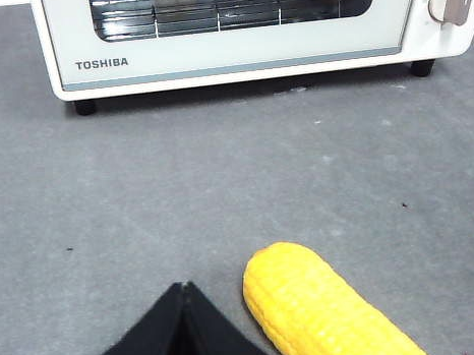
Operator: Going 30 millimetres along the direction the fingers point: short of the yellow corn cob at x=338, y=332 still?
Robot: Yes.
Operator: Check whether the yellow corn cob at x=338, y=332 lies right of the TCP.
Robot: Yes.
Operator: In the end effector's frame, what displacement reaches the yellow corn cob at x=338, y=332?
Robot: 62 millimetres right, then 44 millimetres down, then 54 millimetres forward.
